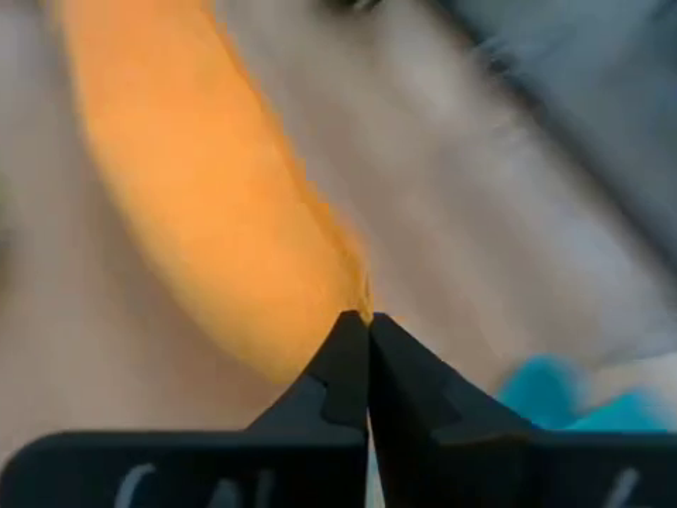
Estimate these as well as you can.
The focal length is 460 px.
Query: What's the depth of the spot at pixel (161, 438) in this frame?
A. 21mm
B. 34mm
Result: B.
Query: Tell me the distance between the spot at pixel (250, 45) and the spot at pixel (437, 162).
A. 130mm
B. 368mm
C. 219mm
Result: C.
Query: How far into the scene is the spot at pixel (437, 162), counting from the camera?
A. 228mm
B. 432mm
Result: B.
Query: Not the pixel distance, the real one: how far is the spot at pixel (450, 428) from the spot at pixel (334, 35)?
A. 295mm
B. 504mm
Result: B.
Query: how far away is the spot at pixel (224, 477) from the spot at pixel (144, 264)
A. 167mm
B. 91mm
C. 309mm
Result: C.
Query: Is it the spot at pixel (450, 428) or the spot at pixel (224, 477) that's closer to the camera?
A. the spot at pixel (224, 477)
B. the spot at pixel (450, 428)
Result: A.
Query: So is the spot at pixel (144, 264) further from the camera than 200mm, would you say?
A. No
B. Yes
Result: B.
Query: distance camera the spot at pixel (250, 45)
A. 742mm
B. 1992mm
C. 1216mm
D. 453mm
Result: D.
